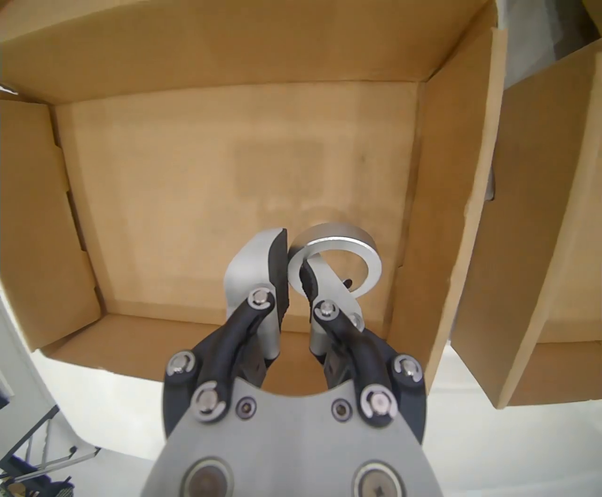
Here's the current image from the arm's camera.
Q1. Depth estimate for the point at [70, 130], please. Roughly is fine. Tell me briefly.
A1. The camera depth at the point at [70, 130] is 18 centimeters.

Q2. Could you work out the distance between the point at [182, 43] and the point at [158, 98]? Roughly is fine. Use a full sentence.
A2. distance from the point at [182, 43] to the point at [158, 98] is roughly 6 centimeters

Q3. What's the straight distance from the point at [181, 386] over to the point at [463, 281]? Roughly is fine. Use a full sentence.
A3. Going straight from the point at [181, 386] to the point at [463, 281] covers 13 centimeters.

